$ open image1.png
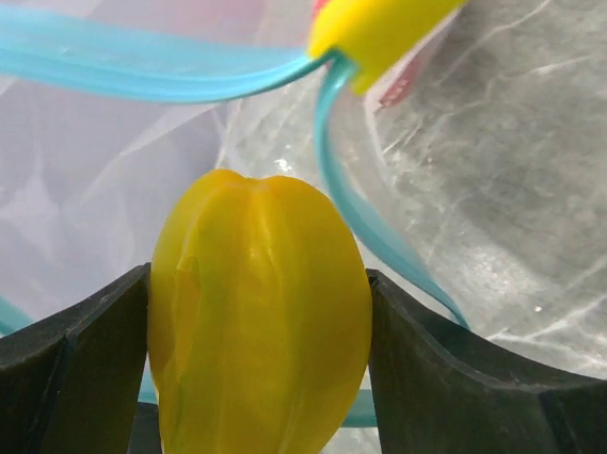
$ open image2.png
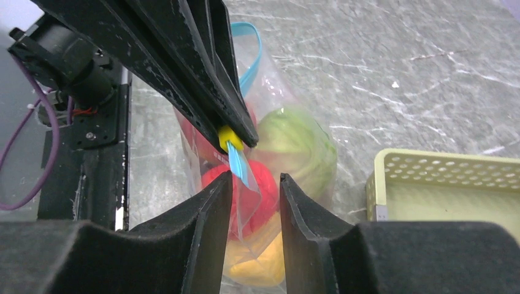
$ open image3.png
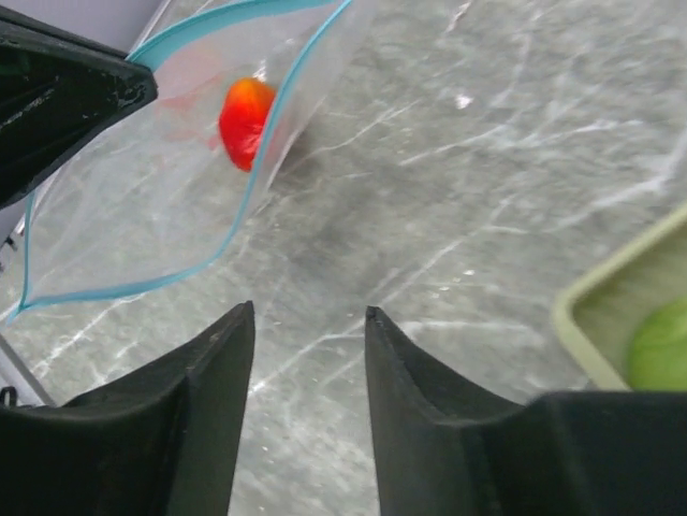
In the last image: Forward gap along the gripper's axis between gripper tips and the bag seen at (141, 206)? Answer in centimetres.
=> 25 cm
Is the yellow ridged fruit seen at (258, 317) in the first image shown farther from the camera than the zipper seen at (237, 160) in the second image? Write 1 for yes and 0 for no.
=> 0
